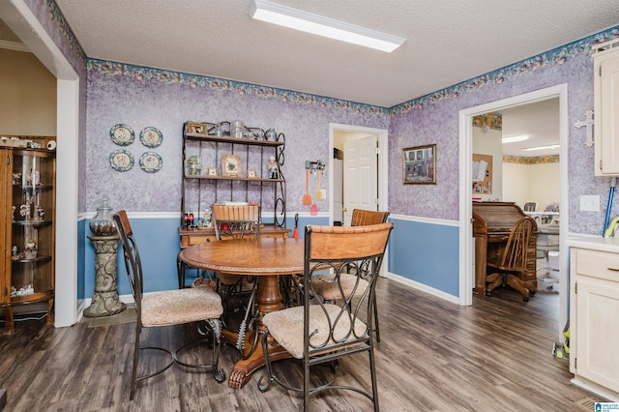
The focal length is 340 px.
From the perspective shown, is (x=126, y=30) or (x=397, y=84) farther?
(x=397, y=84)

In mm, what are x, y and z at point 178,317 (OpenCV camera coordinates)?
(-738, 629, 1913)

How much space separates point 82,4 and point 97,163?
1.51 metres

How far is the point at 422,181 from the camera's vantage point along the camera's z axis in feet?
14.1

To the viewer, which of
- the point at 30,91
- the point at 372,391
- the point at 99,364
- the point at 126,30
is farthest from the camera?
the point at 30,91

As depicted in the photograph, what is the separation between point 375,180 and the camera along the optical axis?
16.2 feet

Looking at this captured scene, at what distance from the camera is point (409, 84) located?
153 inches

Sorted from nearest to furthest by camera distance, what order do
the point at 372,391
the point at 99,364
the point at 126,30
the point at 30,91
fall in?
the point at 372,391
the point at 99,364
the point at 126,30
the point at 30,91

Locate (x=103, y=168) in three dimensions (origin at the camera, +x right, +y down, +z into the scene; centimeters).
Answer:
(-206, -37, 340)

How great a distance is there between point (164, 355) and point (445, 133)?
361cm

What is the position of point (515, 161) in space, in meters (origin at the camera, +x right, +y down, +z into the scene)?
(6.37, -1.39, 10.52)

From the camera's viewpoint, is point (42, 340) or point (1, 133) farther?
point (1, 133)

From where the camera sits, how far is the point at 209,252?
2.24 m

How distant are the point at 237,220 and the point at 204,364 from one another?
1180 millimetres

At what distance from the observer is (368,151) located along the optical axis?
5074 millimetres

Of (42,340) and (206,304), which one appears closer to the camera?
(206,304)

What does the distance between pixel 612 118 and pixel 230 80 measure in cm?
344

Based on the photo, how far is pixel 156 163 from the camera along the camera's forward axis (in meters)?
3.58

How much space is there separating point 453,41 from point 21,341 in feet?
13.5

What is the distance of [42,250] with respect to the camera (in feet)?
9.70

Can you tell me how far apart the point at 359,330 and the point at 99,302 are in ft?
8.65

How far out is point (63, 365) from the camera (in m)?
2.22

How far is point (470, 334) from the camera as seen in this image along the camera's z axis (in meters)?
2.85
